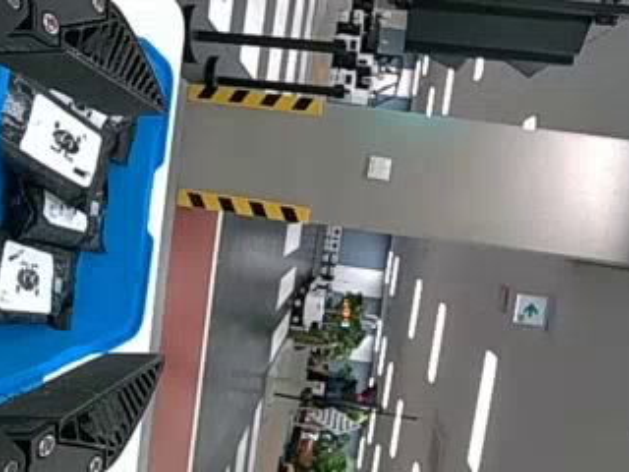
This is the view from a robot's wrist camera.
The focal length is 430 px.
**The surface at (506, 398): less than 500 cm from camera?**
yes

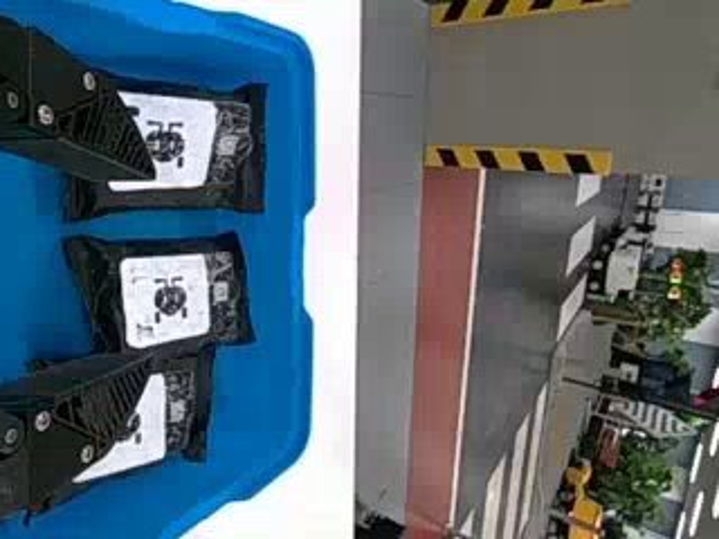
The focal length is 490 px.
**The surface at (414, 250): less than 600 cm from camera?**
yes

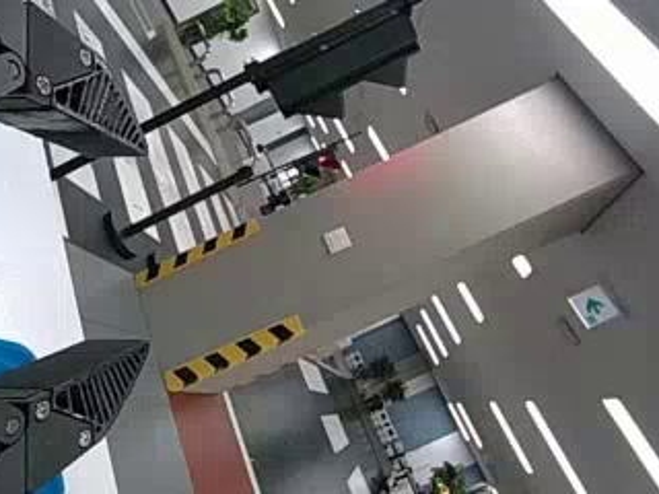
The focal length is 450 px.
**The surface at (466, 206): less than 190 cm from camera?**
no

